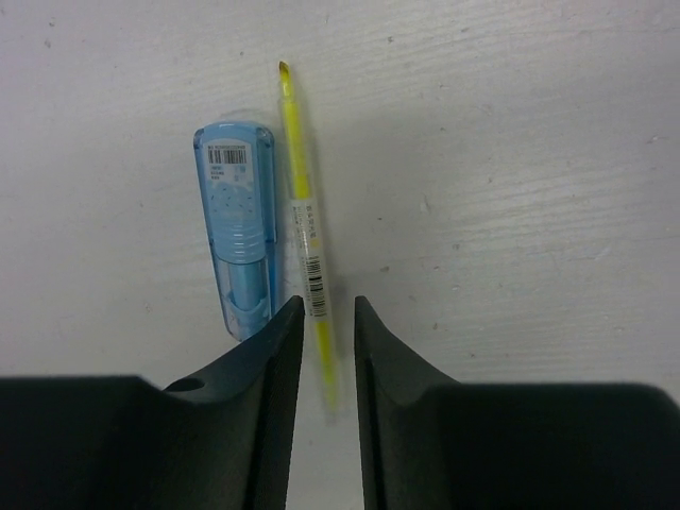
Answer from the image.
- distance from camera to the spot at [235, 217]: 143 mm
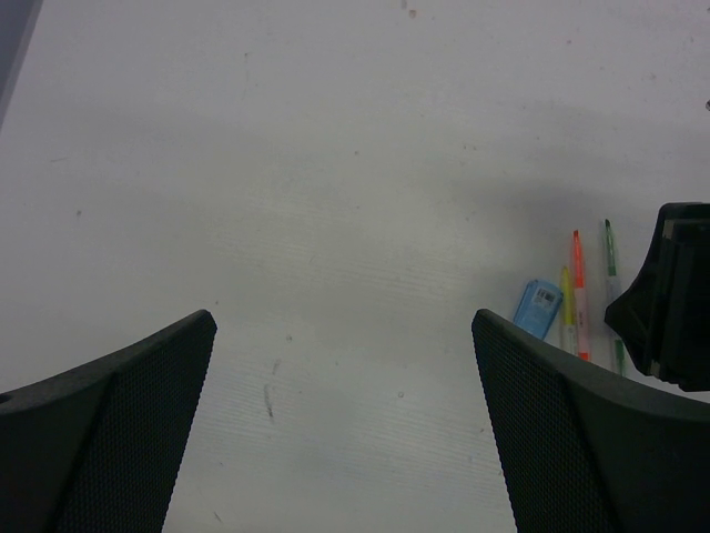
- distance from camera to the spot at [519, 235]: 336 mm
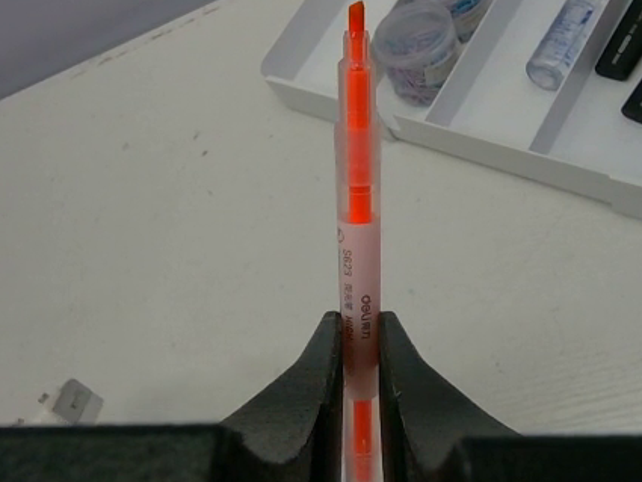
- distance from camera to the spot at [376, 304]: 137 mm
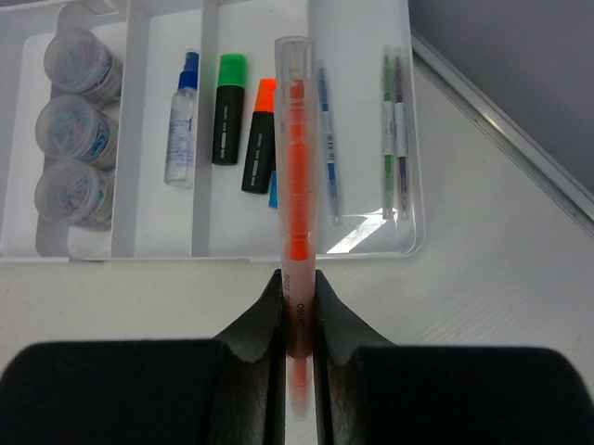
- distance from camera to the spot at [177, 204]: 350 mm
